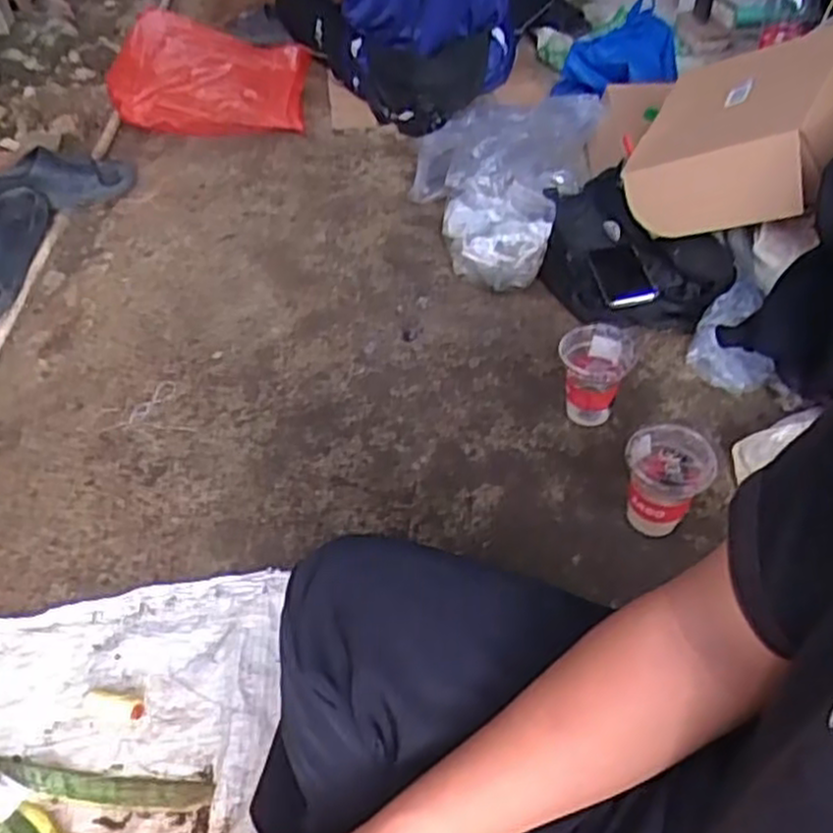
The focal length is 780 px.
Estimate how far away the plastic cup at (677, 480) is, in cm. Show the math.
Endpoints: (664, 423), (664, 536)
True size ≈ 12.6 cm
Apparent size = 536 - 423 = 113 px
Distance from the camera = focal length · true size / apparent size = 780 · 12.6 / 113 = 87.0 cm
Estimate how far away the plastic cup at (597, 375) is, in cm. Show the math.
Endpoints: (595, 324), (595, 427)
True size ≈ 13.3 cm
Apparent size = 427 - 324 = 103 px
Distance from the camera = focal length · true size / apparent size = 780 · 13.3 / 103 = 100.7 cm
